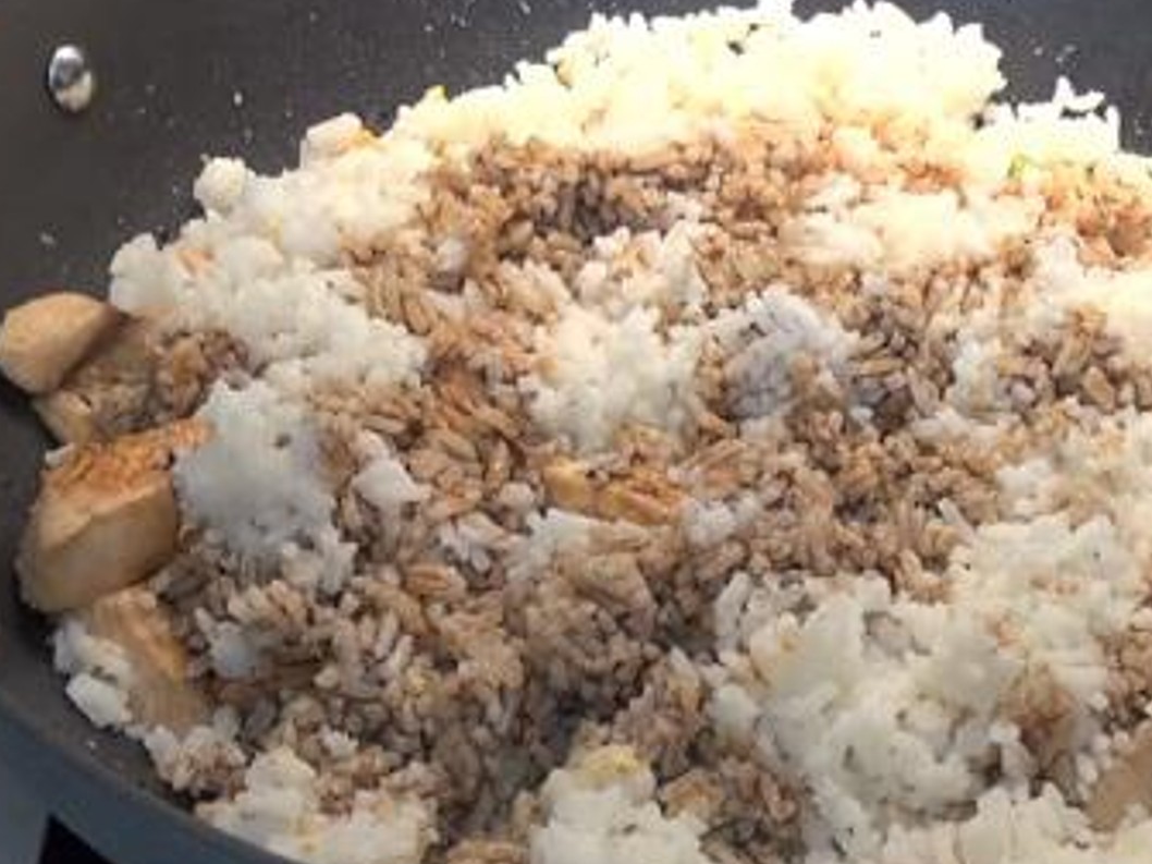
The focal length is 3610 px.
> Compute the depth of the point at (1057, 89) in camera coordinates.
Approx. 690mm.
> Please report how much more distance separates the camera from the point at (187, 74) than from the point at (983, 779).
Approx. 92mm.
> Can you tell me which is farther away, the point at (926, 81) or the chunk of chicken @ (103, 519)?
The point at (926, 81).
